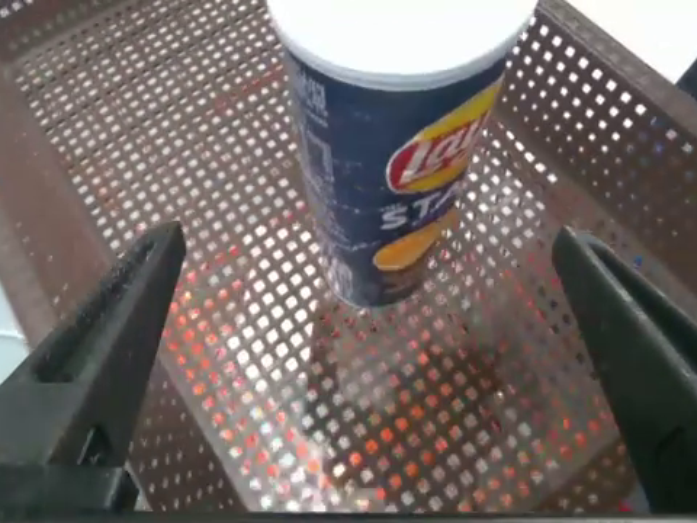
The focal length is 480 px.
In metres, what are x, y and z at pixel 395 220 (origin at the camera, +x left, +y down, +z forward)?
(-0.018, -0.016, 0.184)

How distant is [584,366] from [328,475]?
0.160 meters

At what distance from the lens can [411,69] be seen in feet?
0.368

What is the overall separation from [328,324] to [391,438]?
0.248 ft

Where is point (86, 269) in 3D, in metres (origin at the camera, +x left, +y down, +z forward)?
(0.156, 0.005, 0.281)

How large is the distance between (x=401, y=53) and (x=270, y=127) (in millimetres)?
242

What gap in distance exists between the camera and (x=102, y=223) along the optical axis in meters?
0.328

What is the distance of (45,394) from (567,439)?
10.53 inches

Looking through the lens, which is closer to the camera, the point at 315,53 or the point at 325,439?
the point at 315,53

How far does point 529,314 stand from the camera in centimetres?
29.4

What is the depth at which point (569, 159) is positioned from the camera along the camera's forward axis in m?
0.315

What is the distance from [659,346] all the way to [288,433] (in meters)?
0.228

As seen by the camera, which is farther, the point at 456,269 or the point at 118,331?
the point at 456,269

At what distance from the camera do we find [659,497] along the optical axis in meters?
0.087

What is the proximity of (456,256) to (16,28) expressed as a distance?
0.359 m

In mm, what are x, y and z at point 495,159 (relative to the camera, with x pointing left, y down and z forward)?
(-101, -70, 332)

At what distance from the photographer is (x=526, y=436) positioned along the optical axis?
10.62 inches

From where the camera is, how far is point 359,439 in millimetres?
276

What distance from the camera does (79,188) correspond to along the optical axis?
0.336 meters

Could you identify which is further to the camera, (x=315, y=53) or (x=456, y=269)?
(x=456, y=269)

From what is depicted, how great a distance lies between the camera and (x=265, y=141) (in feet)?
1.107
